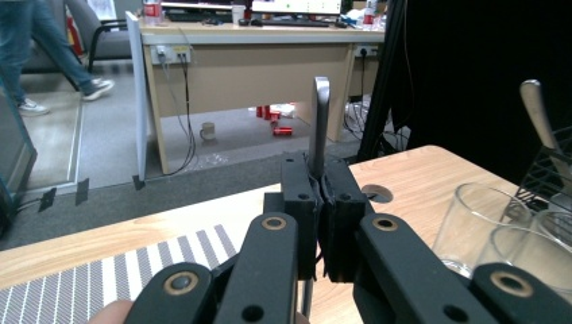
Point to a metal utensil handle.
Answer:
[321, 118]

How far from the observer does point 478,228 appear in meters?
0.255

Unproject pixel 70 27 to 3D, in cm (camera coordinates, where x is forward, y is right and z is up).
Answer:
(314.0, -232.5, 145.4)

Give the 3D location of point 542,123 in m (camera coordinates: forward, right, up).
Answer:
(0.315, 0.280, 0.042)

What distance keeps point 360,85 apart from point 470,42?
0.850 metres

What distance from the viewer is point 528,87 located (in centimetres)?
30.2

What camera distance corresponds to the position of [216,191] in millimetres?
1505

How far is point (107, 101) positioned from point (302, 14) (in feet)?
5.799

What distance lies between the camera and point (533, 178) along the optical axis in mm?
351

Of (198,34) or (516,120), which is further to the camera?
(198,34)

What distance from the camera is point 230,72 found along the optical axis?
4.903ft

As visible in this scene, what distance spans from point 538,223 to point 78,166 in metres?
1.932

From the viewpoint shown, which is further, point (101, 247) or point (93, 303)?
point (101, 247)

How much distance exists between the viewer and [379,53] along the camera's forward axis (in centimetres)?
187.3

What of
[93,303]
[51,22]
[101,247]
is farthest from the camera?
[51,22]

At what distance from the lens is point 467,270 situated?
27.7cm

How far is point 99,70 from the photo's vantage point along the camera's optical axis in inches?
126.28

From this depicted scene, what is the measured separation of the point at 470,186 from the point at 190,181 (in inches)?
56.89
